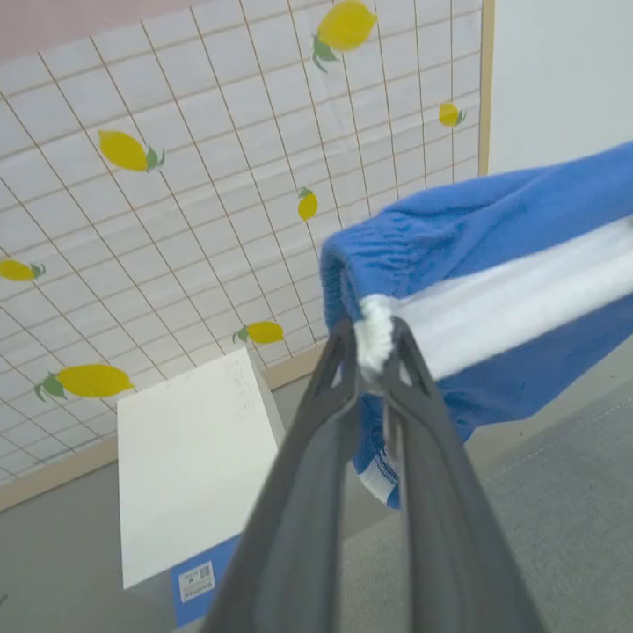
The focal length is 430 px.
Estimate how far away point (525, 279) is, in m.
0.121
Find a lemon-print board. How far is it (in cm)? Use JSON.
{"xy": [69, 214], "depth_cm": 48.6}
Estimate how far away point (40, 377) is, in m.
0.601
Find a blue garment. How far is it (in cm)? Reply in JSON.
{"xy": [479, 222], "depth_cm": 12.0}
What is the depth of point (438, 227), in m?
0.121
